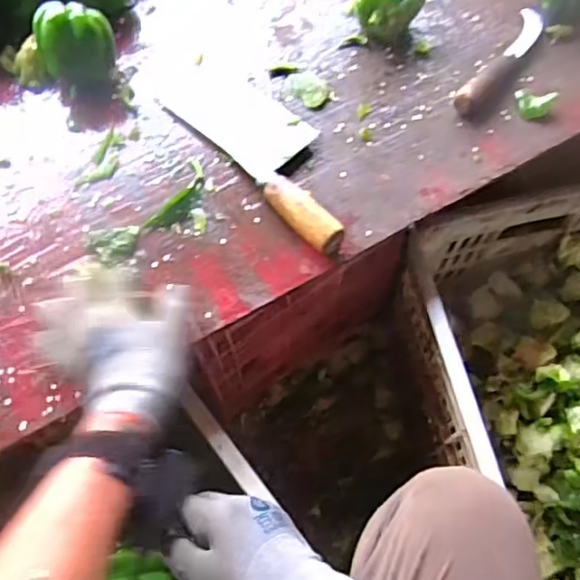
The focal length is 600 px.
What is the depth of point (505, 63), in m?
0.634
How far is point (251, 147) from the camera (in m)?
0.574
